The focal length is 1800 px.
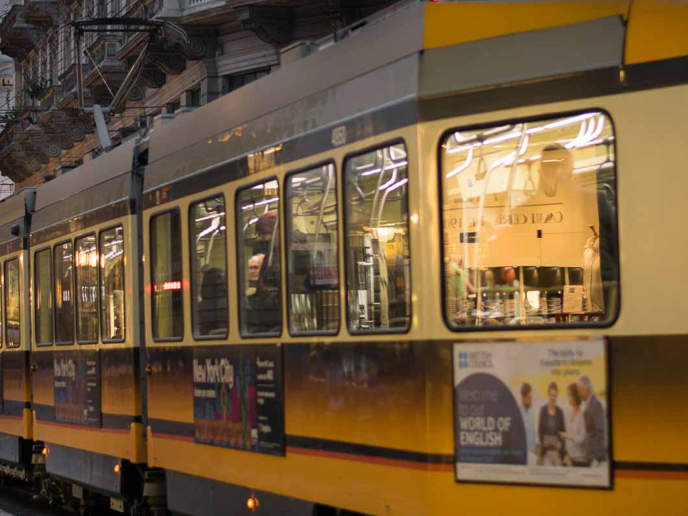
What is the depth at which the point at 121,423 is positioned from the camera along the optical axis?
13436 millimetres

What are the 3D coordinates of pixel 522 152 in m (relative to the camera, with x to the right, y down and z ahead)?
(0.77, -0.46, 7.83)

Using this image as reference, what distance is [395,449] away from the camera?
27.4ft

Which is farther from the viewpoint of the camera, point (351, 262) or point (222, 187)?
point (222, 187)

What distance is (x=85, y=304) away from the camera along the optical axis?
579 inches

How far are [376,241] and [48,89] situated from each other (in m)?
39.6

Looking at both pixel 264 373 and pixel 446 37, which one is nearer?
pixel 446 37

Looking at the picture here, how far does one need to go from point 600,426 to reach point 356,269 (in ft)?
6.10

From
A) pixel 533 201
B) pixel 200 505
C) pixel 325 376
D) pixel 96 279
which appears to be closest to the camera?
pixel 533 201

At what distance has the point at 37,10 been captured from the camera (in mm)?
50846

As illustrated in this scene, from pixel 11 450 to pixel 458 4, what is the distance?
1123 cm

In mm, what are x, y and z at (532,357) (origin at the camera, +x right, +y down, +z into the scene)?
(796, 422, 7675)

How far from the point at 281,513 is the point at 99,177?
5.21 meters

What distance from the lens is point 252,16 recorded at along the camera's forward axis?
2907 centimetres

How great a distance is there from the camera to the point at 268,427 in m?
10.1

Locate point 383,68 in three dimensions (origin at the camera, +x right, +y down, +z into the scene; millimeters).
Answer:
(190, -912, 8645)

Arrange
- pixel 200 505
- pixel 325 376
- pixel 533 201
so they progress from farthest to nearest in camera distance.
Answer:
1. pixel 200 505
2. pixel 325 376
3. pixel 533 201

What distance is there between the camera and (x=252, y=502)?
34.2ft

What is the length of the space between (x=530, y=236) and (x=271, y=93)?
2939mm

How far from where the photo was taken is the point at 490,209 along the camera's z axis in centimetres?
793

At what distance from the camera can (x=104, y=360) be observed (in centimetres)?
1395

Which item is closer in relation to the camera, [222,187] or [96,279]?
[222,187]

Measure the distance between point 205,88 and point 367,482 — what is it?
77.7 feet
